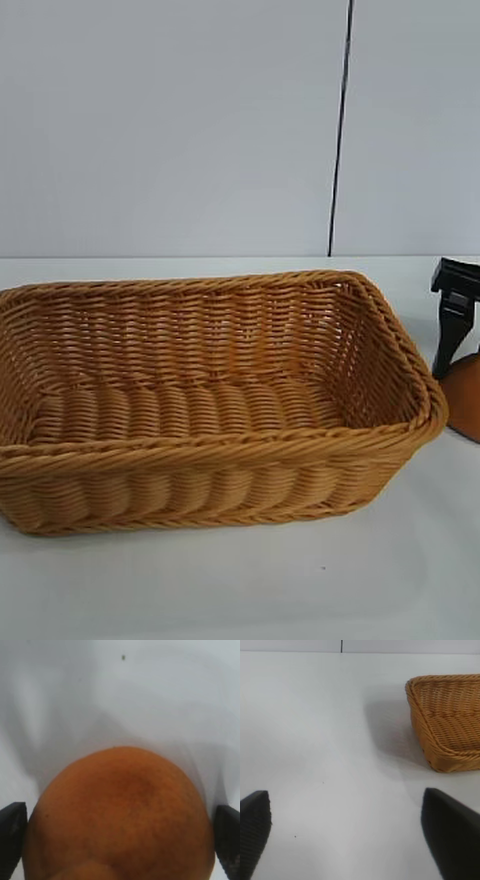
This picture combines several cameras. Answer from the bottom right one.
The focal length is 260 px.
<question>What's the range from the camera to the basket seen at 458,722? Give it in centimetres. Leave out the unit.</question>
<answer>52.4</answer>
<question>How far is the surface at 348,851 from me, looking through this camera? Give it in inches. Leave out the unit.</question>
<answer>14.2</answer>
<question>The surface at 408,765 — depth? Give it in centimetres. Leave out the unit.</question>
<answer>46.4</answer>
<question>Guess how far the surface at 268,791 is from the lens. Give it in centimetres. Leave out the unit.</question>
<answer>40.7</answer>
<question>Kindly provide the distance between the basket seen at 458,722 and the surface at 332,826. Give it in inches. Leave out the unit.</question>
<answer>12.8</answer>
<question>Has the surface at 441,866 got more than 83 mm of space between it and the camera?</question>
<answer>yes</answer>
